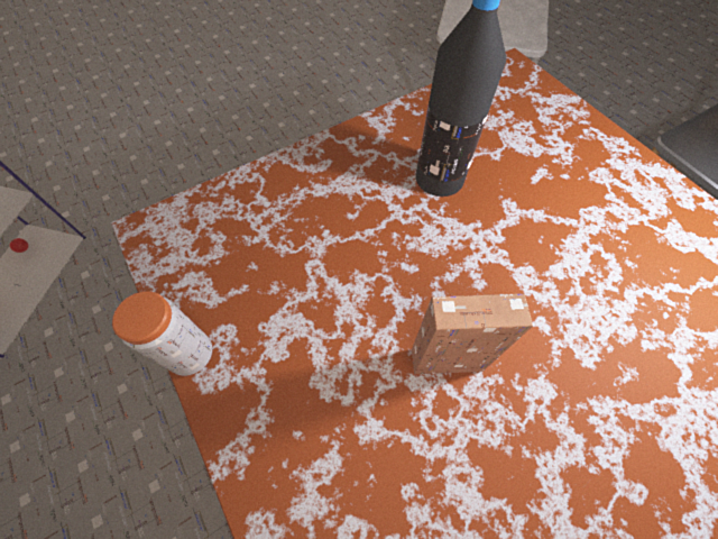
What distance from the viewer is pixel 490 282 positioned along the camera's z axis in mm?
612

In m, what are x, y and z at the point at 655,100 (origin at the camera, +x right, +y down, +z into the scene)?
(1.576, -0.896, 2.091)

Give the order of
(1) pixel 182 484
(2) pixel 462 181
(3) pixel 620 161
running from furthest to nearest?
(1) pixel 182 484 > (3) pixel 620 161 > (2) pixel 462 181

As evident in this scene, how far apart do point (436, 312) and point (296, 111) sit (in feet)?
6.29

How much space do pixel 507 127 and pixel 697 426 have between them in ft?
1.86

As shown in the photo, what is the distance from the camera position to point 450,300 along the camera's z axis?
1.314 feet

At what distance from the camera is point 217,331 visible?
22.64 inches

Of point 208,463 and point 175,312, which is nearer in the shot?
point 175,312

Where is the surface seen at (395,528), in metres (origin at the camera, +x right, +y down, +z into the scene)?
(0.043, 0.302, 0.460)

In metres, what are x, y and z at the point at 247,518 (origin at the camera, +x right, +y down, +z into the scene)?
(-0.132, 0.294, 0.465)

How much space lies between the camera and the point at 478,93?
1.672 feet

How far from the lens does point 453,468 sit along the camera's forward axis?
490mm

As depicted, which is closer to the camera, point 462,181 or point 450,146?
point 450,146

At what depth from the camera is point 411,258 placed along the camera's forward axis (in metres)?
0.63

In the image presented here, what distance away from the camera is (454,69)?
49.0 centimetres

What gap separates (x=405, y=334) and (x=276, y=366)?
0.620ft

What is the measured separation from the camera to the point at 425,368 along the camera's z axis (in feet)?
1.71

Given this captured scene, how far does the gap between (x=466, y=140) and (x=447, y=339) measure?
318mm

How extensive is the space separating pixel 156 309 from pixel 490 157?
613 mm

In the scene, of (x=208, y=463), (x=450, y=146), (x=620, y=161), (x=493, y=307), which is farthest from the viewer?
(x=620, y=161)

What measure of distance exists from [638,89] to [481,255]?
2.21 metres

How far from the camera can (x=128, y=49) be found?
2311 mm
